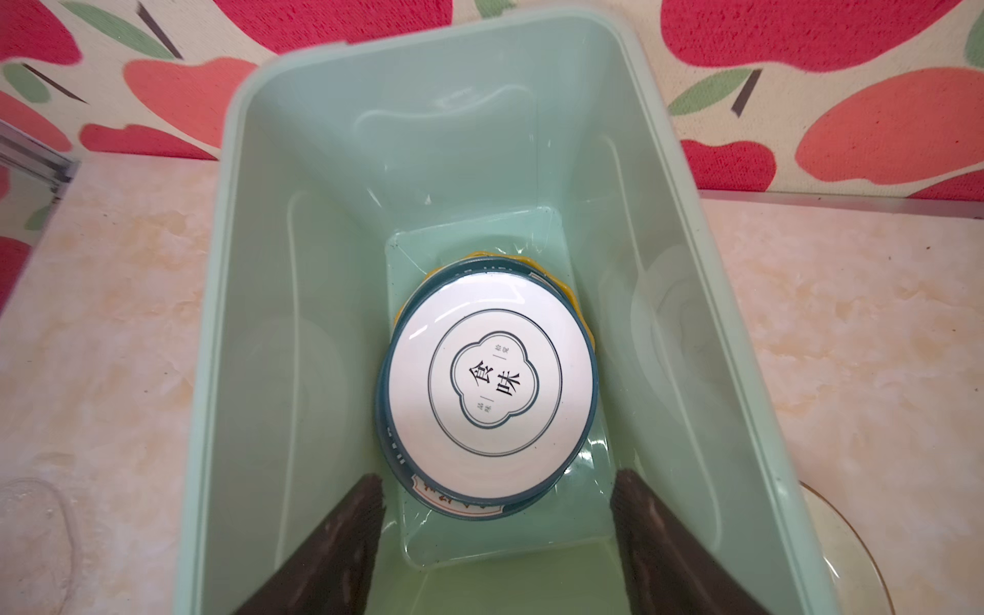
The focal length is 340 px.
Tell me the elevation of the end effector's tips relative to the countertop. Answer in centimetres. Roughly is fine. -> 25cm
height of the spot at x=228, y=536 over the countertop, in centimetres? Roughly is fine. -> 17cm
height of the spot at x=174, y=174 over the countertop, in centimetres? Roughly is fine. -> 0cm
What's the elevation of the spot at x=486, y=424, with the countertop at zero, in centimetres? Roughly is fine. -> 5cm
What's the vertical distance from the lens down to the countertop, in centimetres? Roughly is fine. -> 35cm
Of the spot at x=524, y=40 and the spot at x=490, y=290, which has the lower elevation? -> The spot at x=490, y=290
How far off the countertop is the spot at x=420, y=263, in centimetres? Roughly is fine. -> 0cm
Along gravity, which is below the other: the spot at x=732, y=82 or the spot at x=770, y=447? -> The spot at x=732, y=82
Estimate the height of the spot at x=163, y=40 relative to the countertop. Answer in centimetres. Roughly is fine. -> 14cm
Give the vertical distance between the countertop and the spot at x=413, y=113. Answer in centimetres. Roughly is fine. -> 14cm
